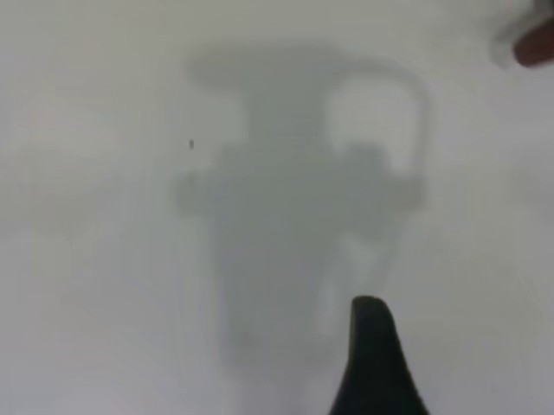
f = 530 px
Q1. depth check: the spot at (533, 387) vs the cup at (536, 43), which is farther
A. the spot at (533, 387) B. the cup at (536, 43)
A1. A

